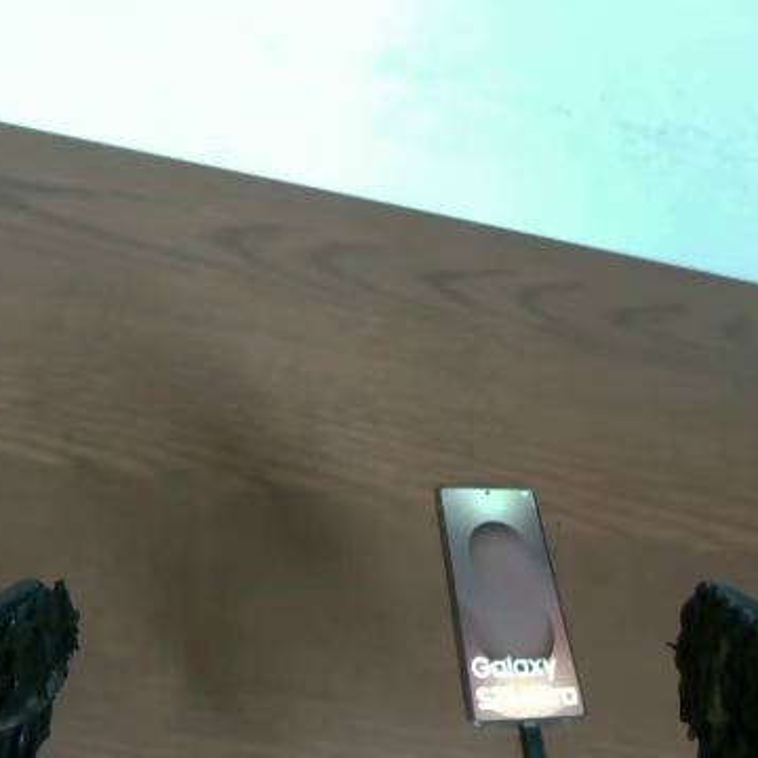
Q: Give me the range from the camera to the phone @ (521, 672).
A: It's about 17 inches away.
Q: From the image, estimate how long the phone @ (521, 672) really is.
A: 6 inches or so.
